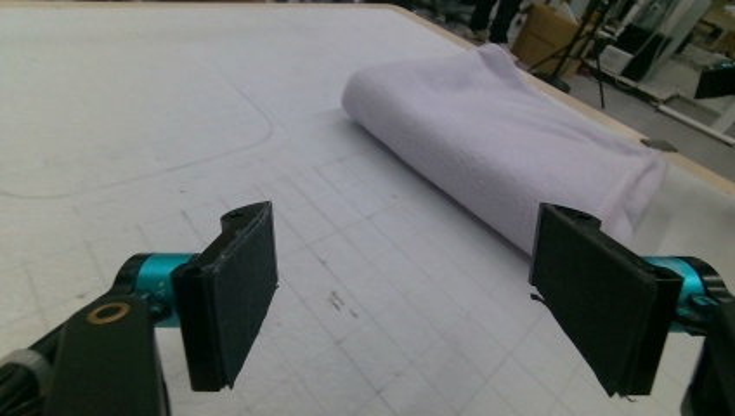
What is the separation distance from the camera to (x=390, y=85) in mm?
248

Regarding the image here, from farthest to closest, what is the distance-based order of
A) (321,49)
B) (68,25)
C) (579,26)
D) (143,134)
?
(579,26)
(321,49)
(68,25)
(143,134)

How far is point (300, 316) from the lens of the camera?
15.3 centimetres

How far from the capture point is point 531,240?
0.197 m

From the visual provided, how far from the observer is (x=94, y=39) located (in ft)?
0.918

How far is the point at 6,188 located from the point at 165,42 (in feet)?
0.610

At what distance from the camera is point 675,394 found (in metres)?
0.168

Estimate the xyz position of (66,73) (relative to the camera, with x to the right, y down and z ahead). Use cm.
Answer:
(-19.2, -8.6, 23.8)

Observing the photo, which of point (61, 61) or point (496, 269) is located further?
point (61, 61)

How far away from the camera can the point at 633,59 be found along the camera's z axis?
109.84 inches

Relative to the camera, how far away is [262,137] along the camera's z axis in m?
0.238

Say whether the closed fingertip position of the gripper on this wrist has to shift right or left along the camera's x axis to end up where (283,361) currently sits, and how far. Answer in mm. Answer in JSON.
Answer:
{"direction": "left", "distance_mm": 41}

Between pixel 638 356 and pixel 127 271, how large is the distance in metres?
0.091

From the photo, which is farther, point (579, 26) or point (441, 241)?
point (579, 26)

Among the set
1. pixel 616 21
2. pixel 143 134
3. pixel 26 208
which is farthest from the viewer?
pixel 616 21

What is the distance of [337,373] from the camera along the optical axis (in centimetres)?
14.0

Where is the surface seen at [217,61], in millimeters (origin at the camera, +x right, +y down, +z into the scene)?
(-120, -117, 298)

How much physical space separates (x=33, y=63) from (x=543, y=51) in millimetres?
2906

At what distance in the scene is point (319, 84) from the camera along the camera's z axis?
312 mm

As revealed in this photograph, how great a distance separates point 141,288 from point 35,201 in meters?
0.142

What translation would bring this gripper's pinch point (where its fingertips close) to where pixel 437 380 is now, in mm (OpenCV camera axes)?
(18, 60, 34)

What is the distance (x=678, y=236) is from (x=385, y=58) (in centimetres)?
29.8

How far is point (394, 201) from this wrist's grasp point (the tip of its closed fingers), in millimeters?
109

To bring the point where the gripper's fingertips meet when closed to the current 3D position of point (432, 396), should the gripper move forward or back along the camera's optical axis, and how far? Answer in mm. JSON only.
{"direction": "forward", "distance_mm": 29}

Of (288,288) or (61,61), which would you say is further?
(61,61)

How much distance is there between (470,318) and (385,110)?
137mm

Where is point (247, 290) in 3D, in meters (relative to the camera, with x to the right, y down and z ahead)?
(-0.023, 0.016, 0.073)
